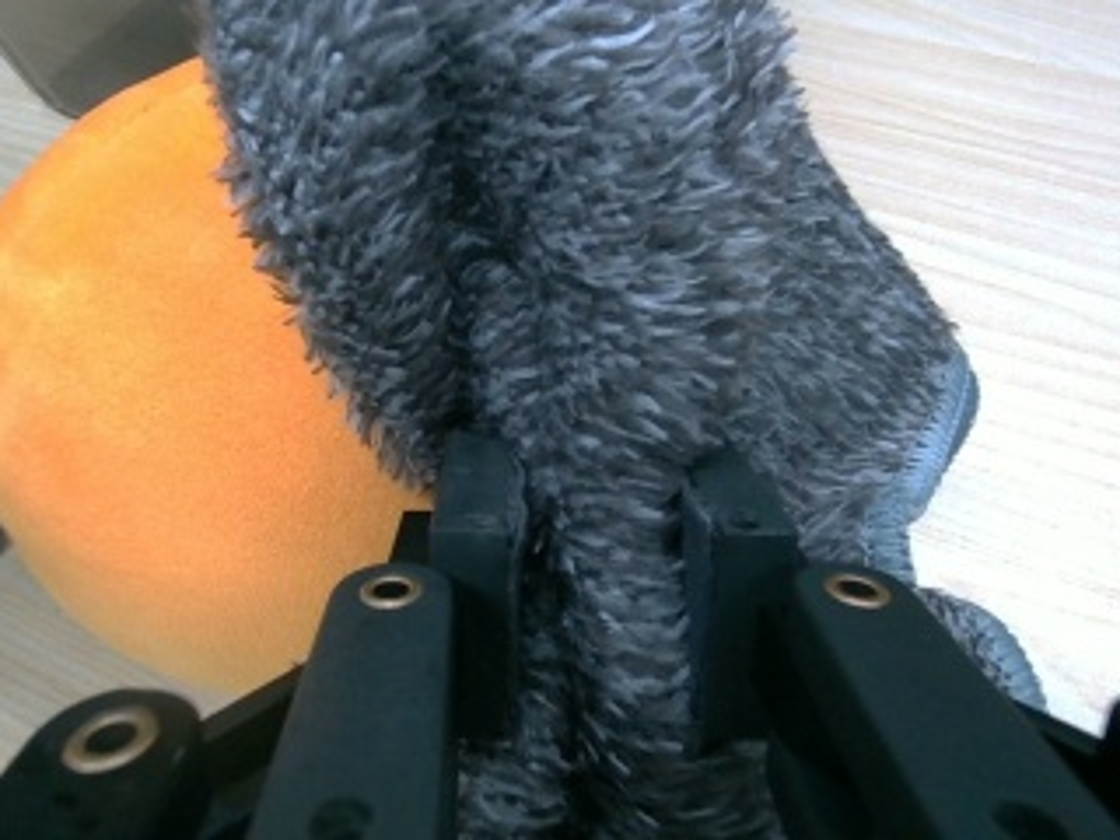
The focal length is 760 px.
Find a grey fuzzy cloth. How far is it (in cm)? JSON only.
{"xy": [589, 271], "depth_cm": 8.1}
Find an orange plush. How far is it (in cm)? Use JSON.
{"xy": [113, 393], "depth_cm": 9.4}
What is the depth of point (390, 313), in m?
0.084
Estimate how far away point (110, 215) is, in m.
0.095
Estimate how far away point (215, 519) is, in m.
0.096
